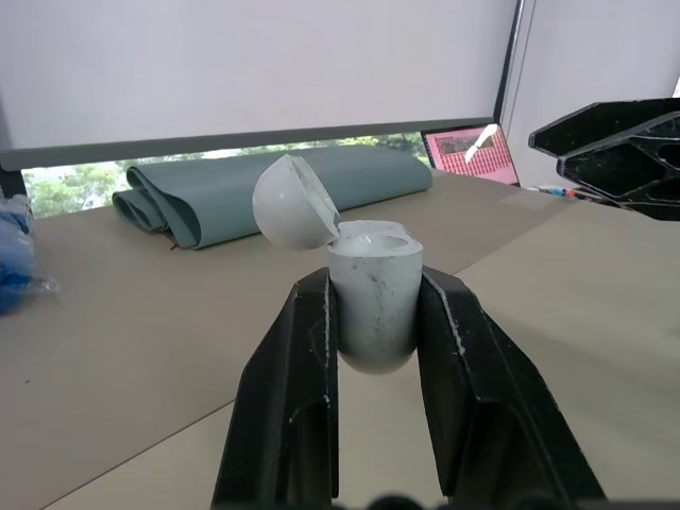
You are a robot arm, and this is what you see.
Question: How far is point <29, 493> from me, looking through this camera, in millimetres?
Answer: 169 millimetres

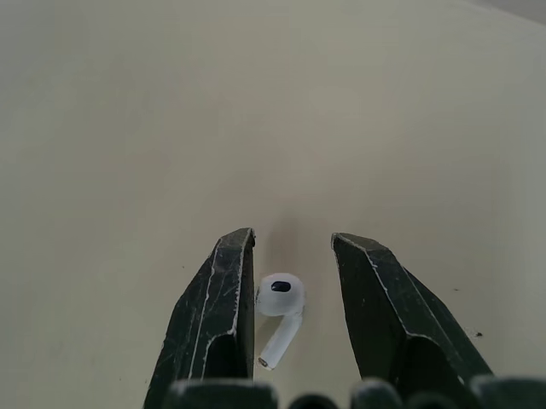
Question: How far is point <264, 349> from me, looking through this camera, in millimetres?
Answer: 103 millimetres

